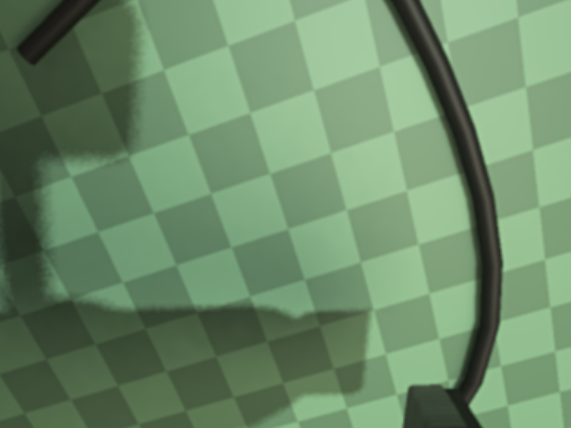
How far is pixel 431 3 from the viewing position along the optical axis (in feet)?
0.504

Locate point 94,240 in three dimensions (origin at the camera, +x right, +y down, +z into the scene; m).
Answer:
(-0.061, 0.008, 0.166)

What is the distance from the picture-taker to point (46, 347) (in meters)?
0.177

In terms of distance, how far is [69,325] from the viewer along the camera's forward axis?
17.5 centimetres

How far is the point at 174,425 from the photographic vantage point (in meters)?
0.194

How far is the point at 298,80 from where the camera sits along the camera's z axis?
0.513ft

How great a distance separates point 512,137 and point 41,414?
0.612ft

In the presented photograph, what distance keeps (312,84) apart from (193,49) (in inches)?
1.38

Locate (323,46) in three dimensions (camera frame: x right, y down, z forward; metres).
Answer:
(0.010, -0.046, 0.154)

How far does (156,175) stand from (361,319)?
0.279 feet

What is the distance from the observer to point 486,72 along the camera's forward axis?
161mm

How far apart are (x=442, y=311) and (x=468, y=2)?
0.096 meters

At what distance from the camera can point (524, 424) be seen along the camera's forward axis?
0.209 meters

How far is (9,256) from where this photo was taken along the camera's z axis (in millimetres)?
165

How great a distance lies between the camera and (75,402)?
0.611 ft

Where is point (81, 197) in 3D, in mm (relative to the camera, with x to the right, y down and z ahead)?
(-63, -5, 161)

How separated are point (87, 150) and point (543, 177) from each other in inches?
5.48
